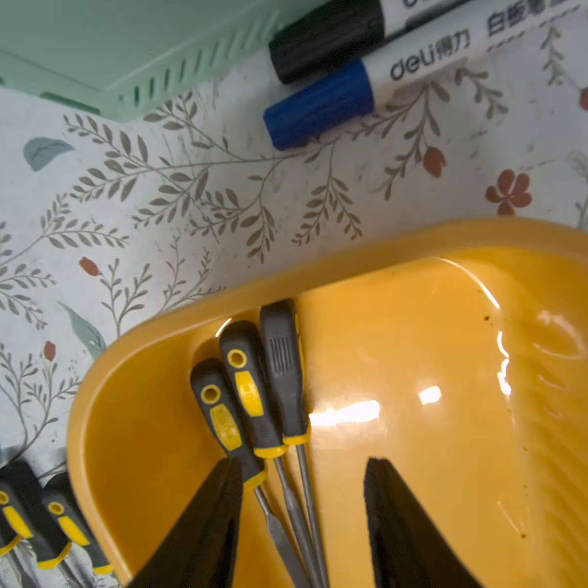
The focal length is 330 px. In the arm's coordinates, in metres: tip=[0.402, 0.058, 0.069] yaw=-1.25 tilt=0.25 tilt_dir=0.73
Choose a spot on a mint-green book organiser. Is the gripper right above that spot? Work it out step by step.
Mint-green book organiser: pixel (100, 56)
Spot straight below the gripper: (321, 372)
Gap right in the picture ≈ -0.062 m
Gap up in the picture ≈ 0.108 m
Picture right, in the arm's axes = (cos(yaw), sin(yaw)) = (cos(-1.25), sin(-1.25)) = (0.315, -0.949)
Picture up, in the arm's axes = (-sin(yaw), cos(yaw)) = (0.949, 0.315)
Move = gap right × picture right + gap up × picture up = -0.062 × (0.315, -0.949) + 0.108 × (0.949, 0.315) = (0.083, 0.093) m
Target = tip + move = (0.402, 0.058) + (0.083, 0.093) = (0.485, 0.151) m
Length of the move = √(0.083² + 0.093²) = 0.125 m
Lined up (within 0.02 m)? 0.125 ≥ 0.02, so no
